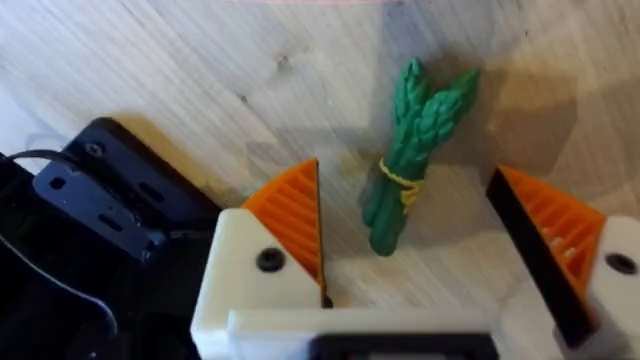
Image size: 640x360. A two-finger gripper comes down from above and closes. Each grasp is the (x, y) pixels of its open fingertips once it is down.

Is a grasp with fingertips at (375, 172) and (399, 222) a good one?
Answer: No

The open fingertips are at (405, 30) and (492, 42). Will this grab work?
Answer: No

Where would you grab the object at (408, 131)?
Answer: [[361, 155], [443, 168]]

